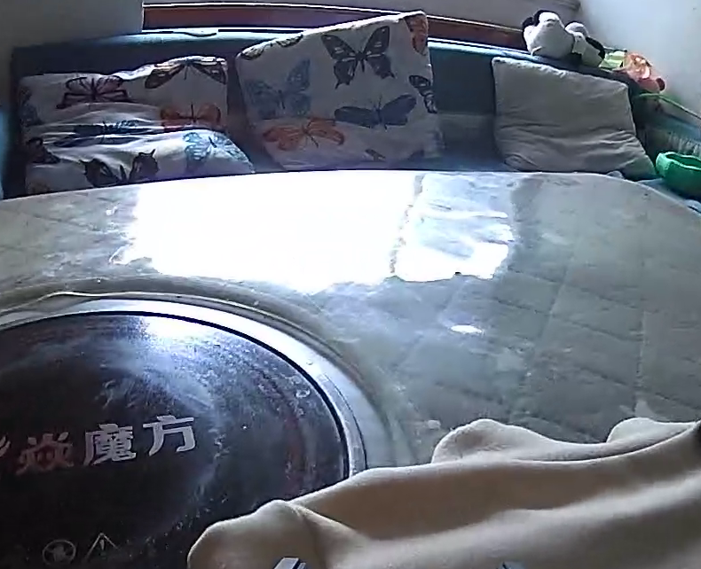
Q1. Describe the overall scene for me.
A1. A glossy table with a diamond-patterned surface fills most of the view, with a round black cooker plate at the lower left and a cream cloth at the lower right. Behind it is a blue-green sofa with two butterfly-print pillows and a plain white one. A black and white plush and a few colorful items sit toward the upper right, and bright light reflects off the table.

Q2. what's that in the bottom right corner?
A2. A crumpled cream cloth

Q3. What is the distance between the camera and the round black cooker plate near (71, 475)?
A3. About 225 millimetres

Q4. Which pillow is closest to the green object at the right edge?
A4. The plain white one

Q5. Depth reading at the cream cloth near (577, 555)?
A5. About 157 millimetres

